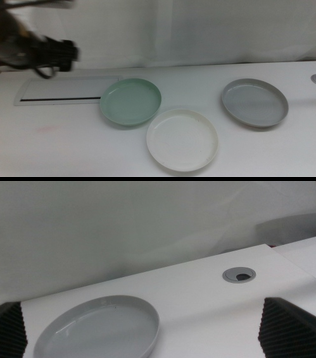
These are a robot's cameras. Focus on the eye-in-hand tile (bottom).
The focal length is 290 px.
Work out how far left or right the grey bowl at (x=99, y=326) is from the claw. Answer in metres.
left 0.062

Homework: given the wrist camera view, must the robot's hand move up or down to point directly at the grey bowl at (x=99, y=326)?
down

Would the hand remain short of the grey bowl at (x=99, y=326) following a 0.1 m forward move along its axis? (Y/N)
Y

